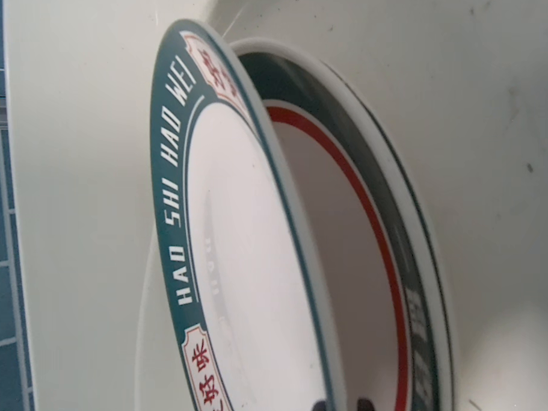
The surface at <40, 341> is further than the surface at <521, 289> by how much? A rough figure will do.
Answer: About 6 in.
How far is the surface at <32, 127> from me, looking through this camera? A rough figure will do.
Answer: That's 8 in.
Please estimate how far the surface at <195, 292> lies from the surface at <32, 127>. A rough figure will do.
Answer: Somewhere around 4 in.
